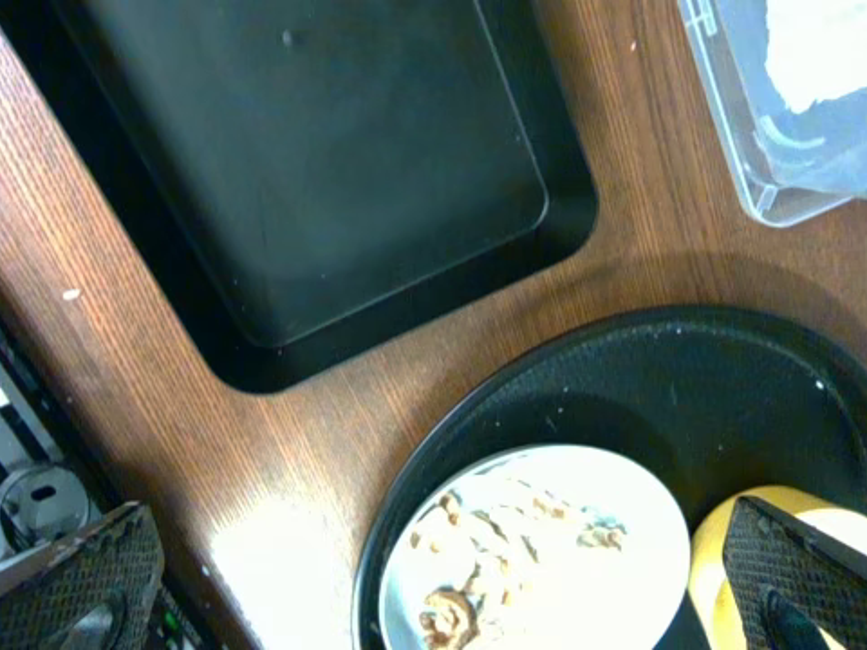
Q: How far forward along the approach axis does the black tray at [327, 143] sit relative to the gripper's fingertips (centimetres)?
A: 21.4 centimetres.
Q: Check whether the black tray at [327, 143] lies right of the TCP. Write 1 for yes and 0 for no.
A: 0
